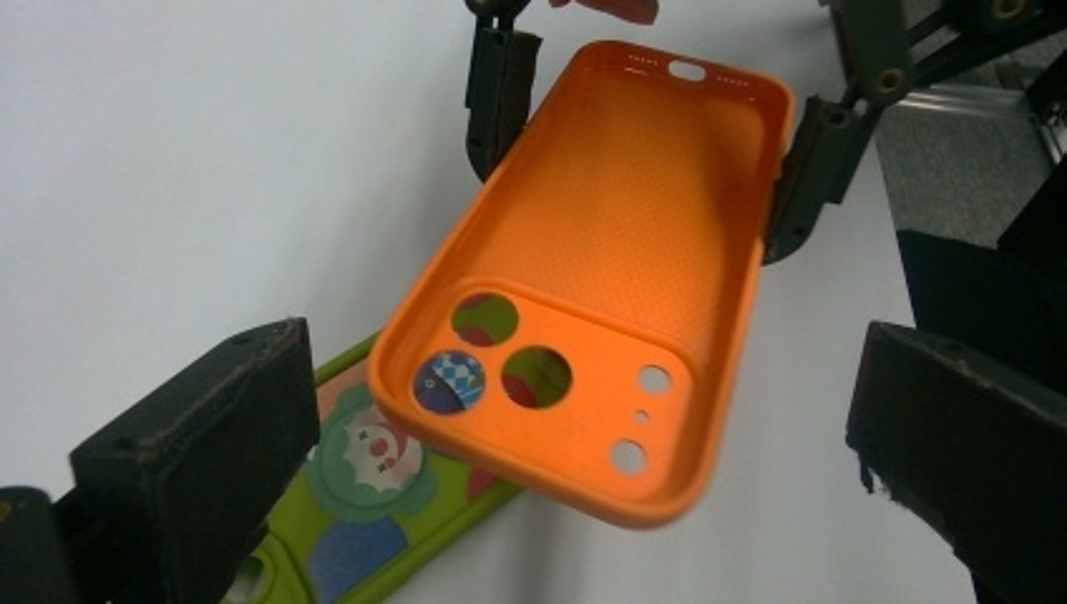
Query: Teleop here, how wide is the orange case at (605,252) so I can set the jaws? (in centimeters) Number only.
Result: 7.7
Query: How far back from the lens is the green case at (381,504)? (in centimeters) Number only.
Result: 17.1
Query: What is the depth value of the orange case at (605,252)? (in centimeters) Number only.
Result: 15.1
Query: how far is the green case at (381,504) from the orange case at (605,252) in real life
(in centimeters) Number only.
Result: 10.4
